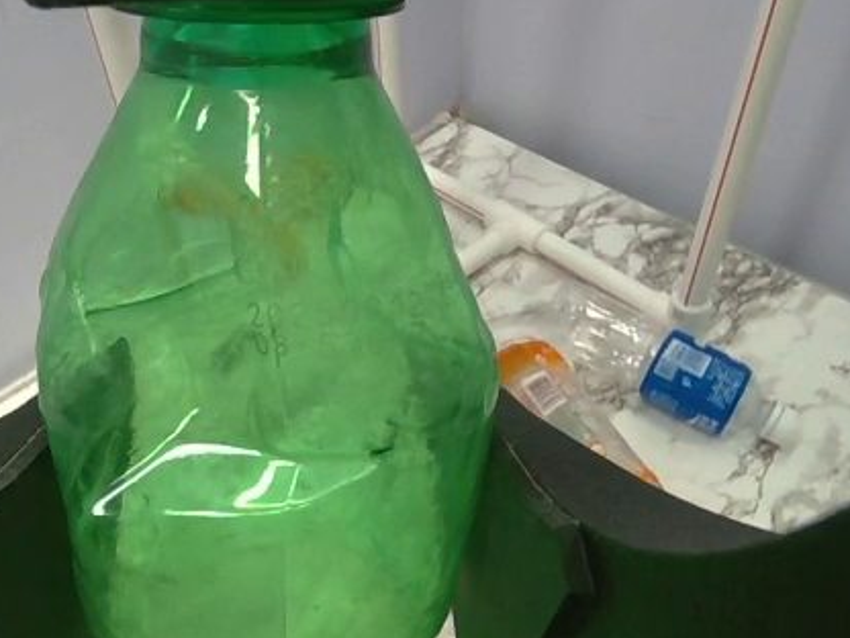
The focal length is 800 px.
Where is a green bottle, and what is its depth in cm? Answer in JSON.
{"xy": [264, 346], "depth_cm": 8.2}
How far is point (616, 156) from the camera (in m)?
0.93
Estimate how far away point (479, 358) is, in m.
0.10
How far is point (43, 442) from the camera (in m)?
0.10
